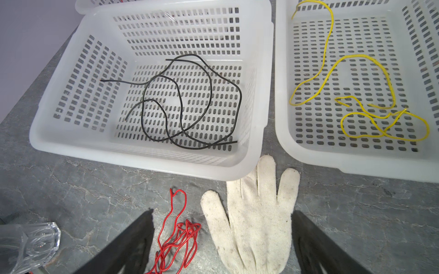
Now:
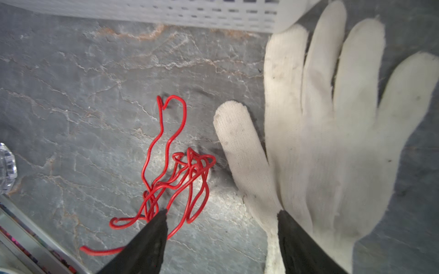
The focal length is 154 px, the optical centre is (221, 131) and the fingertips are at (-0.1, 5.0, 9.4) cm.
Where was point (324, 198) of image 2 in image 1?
[259, 246]
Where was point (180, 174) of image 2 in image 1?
[181, 237]
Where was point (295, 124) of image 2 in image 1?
[239, 203]
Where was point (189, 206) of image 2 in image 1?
[185, 258]
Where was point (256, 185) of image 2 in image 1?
[224, 241]
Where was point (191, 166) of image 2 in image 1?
[187, 231]
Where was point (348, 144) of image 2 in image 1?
[267, 213]
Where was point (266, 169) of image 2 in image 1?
[228, 230]
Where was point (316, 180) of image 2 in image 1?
[254, 235]
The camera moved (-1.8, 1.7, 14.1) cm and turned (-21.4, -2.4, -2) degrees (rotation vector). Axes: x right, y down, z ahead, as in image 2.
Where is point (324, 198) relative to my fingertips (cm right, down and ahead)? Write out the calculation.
Same point in image 1: (259, 246)
Lens distortion: small
With the camera's turn undone = (259, 246) rotated by (21.4, 2.4, 2) degrees = (256, 175)
Disparity in x = 256 − 324 = -68 px
Pixels from centre = 256 − 221 = 35 px
Depth = (focal length × move right − pixels from centre × move ahead) / disparity = (154 × (-1.8) − 35 × 14.1) / (-68) = (-277.2 − 493.5) / (-68) = -770.7 / (-68) = 11.3 cm
Right of the camera ≈ 7.5 cm
Down from the camera ≈ 4.6 cm
From the fingertips = (right, down, depth) − fingertips = (7.5, 4.6, 11.3) − (-0.1, 5.0, 9.4) = (7.6, -0.4, 1.9) cm
Between the fingers? no
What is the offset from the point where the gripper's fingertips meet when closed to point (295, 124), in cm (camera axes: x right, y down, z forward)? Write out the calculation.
Same point in image 1: (239, 203)
Lens distortion: small
With the camera's turn undone = (239, 203) rotated by (21.4, 2.4, 2) degrees = (242, 142)
Disparity in x = 242 − 295 = -53 px
Pixels from centre = 242 − 221 = 21 px
Depth = (focal length × move right − pixels from centre × move ahead) / disparity = (154 × (-1.8) − 21 × 14.1) / (-53) = (-277.2 − 296.1) / (-53) = -573.3 / (-53) = 10.8 cm
Right of the camera = (x − centre x) × depth / focal length = (295 − 221) × 10.8 / 154 = 5.2 cm
Down from the camera = (y − centre y) × depth / focal length = (124 − 131) × 10.8 / 154 = -0.5 cm
From the fingertips = (right, down, depth) − fingertips = (5.2, -0.5, 10.8) − (-0.1, 5.0, 9.4) = (5.3, -5.5, 1.4) cm
Between the fingers? no
